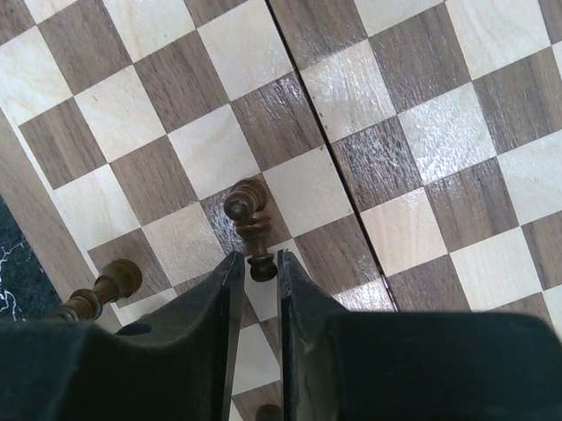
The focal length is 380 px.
Query: Estimate the camera's range to the surface at (x=457, y=280).
Result: 16.0cm
Query: Range to the surface at (x=381, y=389)?
Result: 3.0cm
Query: How far does the surface at (x=361, y=33) lie from the point of view of this shot?
Result: 14.3cm
Query: How far off is the surface at (x=347, y=210) from whoever took this picture?
Result: 15.7cm
Query: I need the actual distance from the surface at (x=536, y=166) to the surface at (x=457, y=280), not the on-screen one.
Result: 5.4cm
Query: Tell me the distance between the camera and the surface at (x=327, y=175).
Result: 15.5cm
Query: depth of the surface at (x=536, y=166)
Result: 14.8cm
Query: Judge whether the surface at (x=442, y=80) lies more than 7cm away from the camera.
Result: yes
